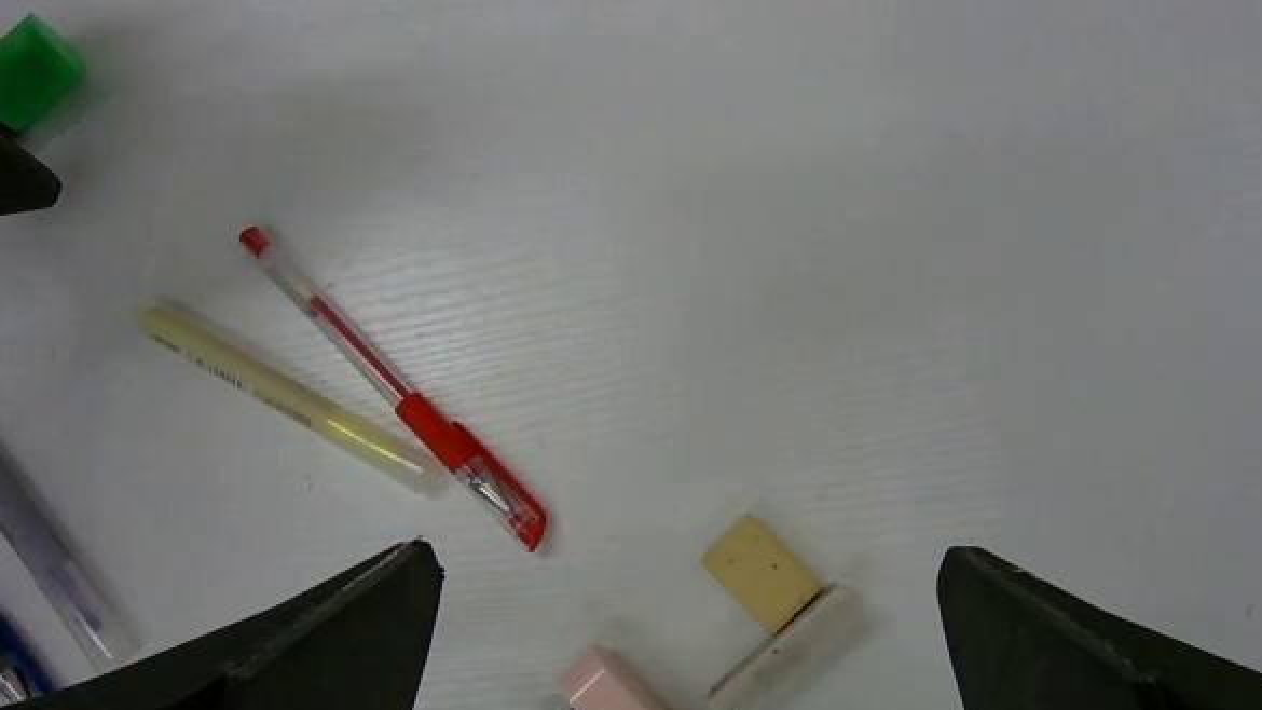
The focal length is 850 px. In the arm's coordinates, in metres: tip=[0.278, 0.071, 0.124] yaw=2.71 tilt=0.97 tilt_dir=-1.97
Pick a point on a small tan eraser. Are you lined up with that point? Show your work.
Small tan eraser: at (749, 562)
Going straight down, the gripper lands at: (707, 553)
Offset right in the picture ≈ 0.013 m
Offset up in the picture ≈ -0.003 m
Picture right, in the arm's axes = (cos(yaw), sin(yaw)) = (cos(2.71), sin(2.71)) = (-0.908, 0.418)
Picture up, in the arm's axes = (-sin(yaw), cos(yaw)) = (-0.418, -0.908)
Move = offset right × picture right + offset up × picture up = 0.013 × (-0.908, 0.418) + (-0.003) × (-0.418, -0.908) = (-0.011, 0.008) m
Goal = tip + move = (0.278, 0.071) + (-0.011, 0.008) = (0.267, 0.079) m
Length of the move = √((-0.011)² + 0.008²) = 0.014 m
Lined up (within 0.02 m)? 0.014 < 0.02, so yes
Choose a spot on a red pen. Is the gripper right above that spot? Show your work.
Red pen: at (462, 454)
Going straight down, the gripper lands at: (707, 553)
Offset right in the picture ≈ -0.078 m
Offset up in the picture ≈ 0.032 m
Picture right, in the arm's axes = (cos(yaw), sin(yaw)) = (cos(2.71), sin(2.71)) = (-0.908, 0.418)
Picture up, in the arm's axes = (-sin(yaw), cos(yaw)) = (-0.418, -0.908)
Move = offset right × picture right + offset up × picture up = -0.078 × (-0.908, 0.418) + 0.032 × (-0.418, -0.908) = (0.057, -0.062) m
Goal = tip + move = (0.278, 0.071) + (0.057, -0.062) = (0.335, 0.009) m
Length of the move = √(0.057² + (-0.062)²) = 0.084 m
Lined up (within 0.02 m)? 0.084 ≥ 0.02, so no
